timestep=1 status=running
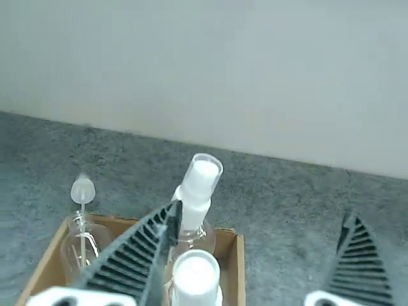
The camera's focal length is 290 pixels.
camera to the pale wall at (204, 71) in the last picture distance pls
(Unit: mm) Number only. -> 344
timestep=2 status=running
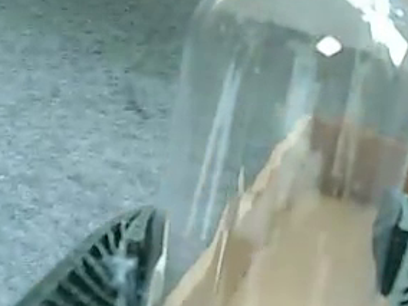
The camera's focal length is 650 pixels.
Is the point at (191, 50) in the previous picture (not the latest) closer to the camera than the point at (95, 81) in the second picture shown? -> Yes
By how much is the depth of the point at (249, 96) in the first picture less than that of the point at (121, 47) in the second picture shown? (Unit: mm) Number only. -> 114
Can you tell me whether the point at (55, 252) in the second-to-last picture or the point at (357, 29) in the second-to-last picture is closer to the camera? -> point at (55, 252) in the second-to-last picture
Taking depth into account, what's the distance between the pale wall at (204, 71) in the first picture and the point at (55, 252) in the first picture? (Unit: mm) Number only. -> 241
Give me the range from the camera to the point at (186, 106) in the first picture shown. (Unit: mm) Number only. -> 376
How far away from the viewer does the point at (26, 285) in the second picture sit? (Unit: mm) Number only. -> 290
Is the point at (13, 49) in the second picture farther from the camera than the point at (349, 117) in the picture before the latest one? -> Yes
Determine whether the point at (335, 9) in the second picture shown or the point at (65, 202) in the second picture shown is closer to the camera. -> point at (335, 9) in the second picture shown
